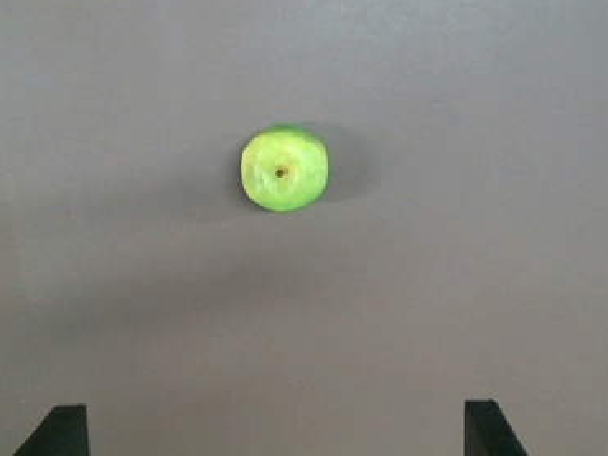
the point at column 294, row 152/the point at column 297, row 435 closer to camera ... the point at column 294, row 152
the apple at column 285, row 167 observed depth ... 21.6 in
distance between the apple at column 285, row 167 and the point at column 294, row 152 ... 0.6 in
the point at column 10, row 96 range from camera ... 23.9 in
